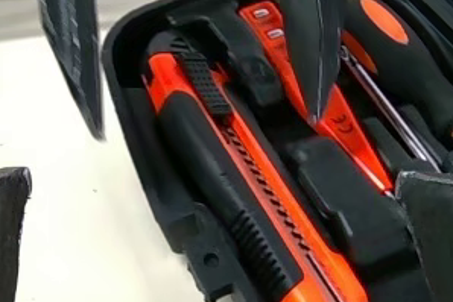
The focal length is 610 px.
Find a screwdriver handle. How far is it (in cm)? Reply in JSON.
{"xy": [383, 43], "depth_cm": 24.3}
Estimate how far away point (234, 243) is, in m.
0.200
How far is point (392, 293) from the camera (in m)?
0.197
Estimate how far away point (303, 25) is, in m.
0.212
